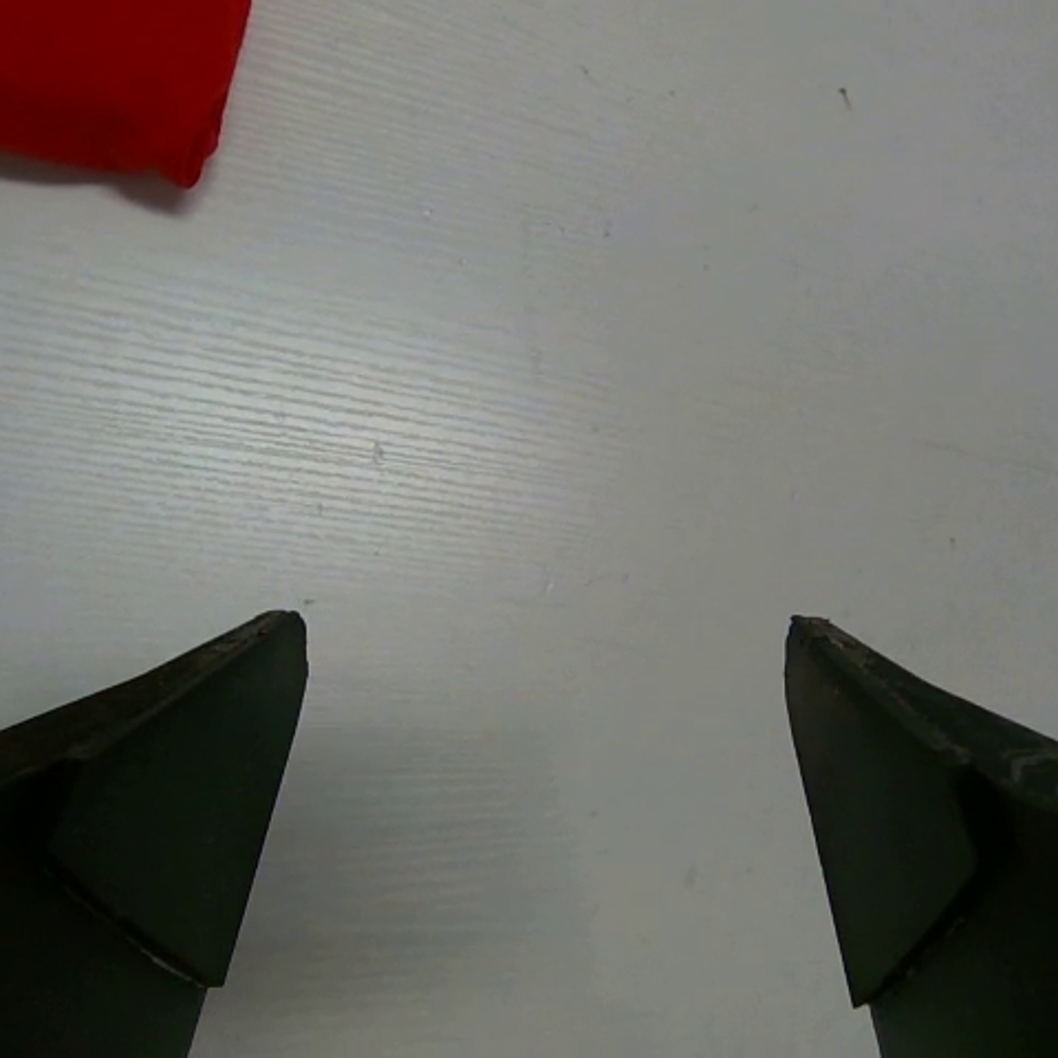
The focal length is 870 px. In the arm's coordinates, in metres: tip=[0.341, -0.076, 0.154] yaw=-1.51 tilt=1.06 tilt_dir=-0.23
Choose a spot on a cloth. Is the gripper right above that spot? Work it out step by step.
Cloth: at (115, 87)
Spot straight below the gripper: (359, 632)
Gap right in the picture ≈ -0.076 m
Gap up in the picture ≈ 0.144 m
Picture right, in the arm's axes = (cos(yaw), sin(yaw)) = (cos(-1.51), sin(-1.51)) = (0.061, -0.998)
Picture up, in the arm's axes = (-sin(yaw), cos(yaw)) = (0.998, 0.061)
Move = gap right × picture right + gap up × picture up = -0.076 × (0.061, -0.998) + 0.144 × (0.998, 0.061) = (0.139, 0.085) m
Target = tip + move = (0.341, -0.076) + (0.139, 0.085) = (0.480, 0.009) m
Length of the move = √(0.139² + 0.085²) = 0.163 m
Lined up (within 0.02 m)? 0.163 ≥ 0.02, so no
